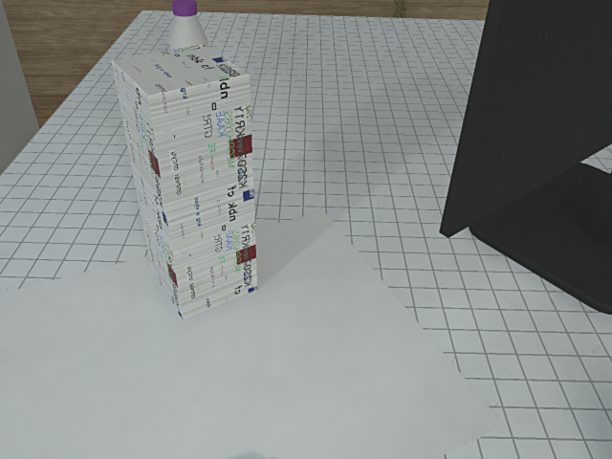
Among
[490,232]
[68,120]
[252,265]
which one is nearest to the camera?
[252,265]

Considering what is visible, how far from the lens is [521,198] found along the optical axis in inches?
23.50

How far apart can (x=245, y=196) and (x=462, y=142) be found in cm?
17.1

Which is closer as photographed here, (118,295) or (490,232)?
(118,295)

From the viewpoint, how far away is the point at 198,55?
1.283 feet

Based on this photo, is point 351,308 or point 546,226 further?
point 546,226

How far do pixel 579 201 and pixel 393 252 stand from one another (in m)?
0.227

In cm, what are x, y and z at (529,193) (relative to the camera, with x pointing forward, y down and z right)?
(60.5, -3.9, 24.6)

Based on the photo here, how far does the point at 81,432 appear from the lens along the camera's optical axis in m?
0.371

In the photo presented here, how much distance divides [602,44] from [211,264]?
0.320 metres

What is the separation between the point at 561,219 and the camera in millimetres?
567

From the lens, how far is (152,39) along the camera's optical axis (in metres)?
1.001

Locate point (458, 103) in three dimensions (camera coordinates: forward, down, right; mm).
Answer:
(813, -186, 226)

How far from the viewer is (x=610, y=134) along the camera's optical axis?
45.9 centimetres

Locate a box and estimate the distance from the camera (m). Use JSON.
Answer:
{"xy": [192, 172], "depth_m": 0.382}

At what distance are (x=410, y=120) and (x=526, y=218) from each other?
0.257m

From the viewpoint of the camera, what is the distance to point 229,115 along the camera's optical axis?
1.228 ft

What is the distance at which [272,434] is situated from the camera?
1.226ft
